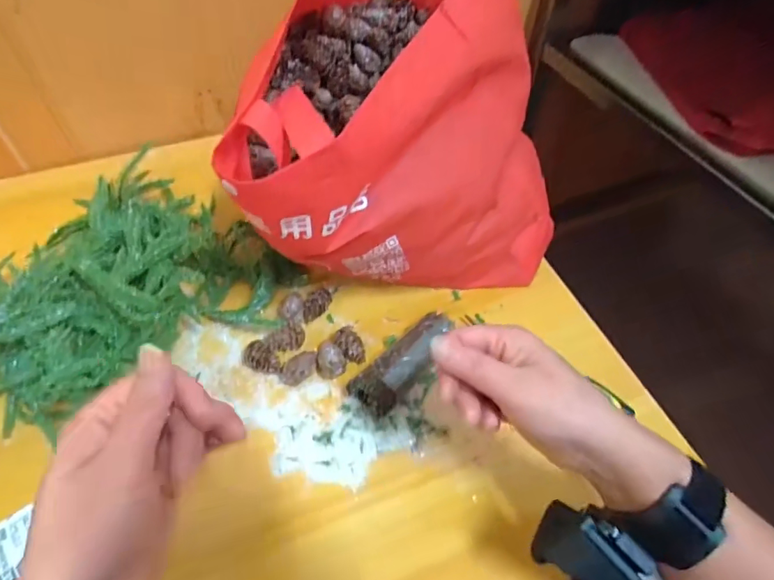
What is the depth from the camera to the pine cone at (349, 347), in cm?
42.9
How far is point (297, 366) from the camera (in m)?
0.406
